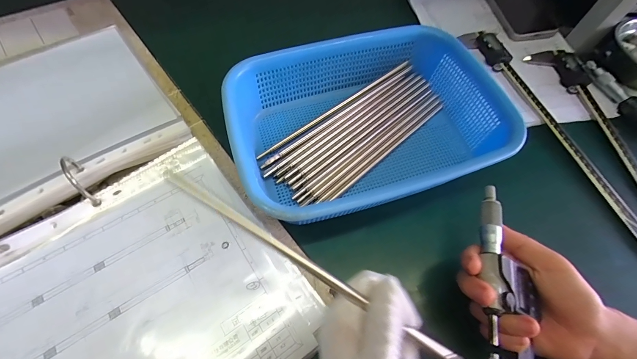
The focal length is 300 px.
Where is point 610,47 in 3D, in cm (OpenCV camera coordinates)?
(39.5, -17.9, 39.9)

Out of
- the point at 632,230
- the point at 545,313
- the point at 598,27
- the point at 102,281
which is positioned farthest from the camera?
the point at 598,27

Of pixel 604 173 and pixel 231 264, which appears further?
pixel 604 173

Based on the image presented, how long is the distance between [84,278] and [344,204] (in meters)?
0.243

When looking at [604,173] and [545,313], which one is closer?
[545,313]

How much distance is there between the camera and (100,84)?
388 mm

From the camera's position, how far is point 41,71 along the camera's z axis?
1.270 ft

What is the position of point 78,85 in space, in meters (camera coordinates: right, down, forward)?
(-0.312, -0.122, 0.385)

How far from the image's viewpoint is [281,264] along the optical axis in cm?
27.2

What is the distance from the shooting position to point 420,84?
0.390 m

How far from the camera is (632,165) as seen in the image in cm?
36.0

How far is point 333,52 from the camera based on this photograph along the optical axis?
372 millimetres

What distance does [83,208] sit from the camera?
0.291 meters

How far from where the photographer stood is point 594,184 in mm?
344

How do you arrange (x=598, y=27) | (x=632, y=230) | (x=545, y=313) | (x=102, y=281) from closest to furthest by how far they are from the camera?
(x=545, y=313)
(x=102, y=281)
(x=632, y=230)
(x=598, y=27)

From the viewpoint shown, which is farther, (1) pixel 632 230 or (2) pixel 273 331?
(1) pixel 632 230

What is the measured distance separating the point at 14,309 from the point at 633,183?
64.6 centimetres

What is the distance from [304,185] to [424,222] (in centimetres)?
14.3

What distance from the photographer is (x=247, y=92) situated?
0.342 metres

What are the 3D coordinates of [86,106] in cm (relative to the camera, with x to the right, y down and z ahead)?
(-29.5, -9.2, 37.5)

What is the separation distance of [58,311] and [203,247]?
0.126 m

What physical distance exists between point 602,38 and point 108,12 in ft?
2.333

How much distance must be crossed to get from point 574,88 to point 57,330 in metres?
0.642
